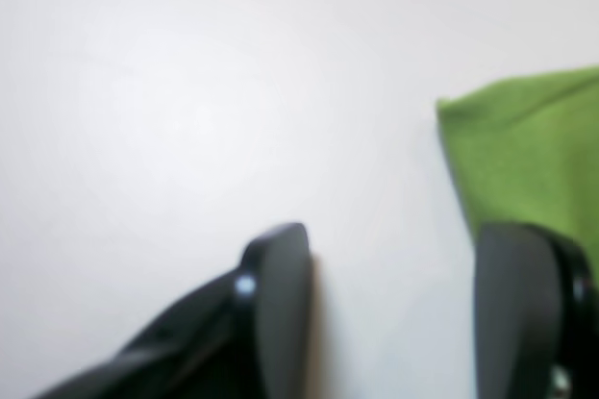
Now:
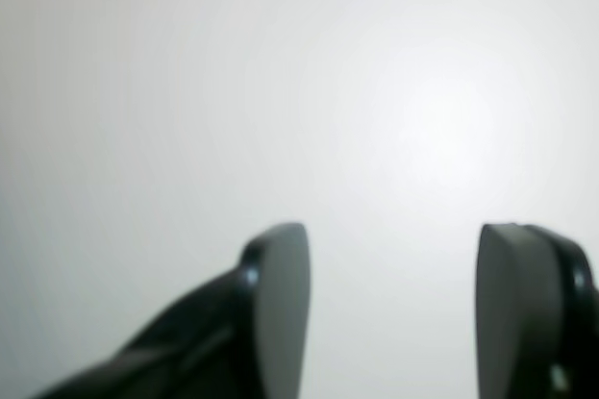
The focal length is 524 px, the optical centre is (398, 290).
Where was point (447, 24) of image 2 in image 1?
out of view
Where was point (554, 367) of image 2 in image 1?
on the gripper
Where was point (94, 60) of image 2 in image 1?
out of view
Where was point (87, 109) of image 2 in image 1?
out of view
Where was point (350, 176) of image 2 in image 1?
out of view
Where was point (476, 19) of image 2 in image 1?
out of view
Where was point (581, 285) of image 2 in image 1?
on the gripper
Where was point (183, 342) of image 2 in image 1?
on the gripper
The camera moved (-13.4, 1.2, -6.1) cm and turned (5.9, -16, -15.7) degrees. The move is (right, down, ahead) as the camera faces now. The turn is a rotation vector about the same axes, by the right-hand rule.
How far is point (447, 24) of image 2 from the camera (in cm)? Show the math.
Same point in image 1: out of view, so can't triangulate
Depth ≈ 21.1 cm
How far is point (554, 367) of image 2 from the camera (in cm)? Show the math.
Same point in image 1: it moves with the camera, so can't triangulate
Depth ≈ 8.5 cm
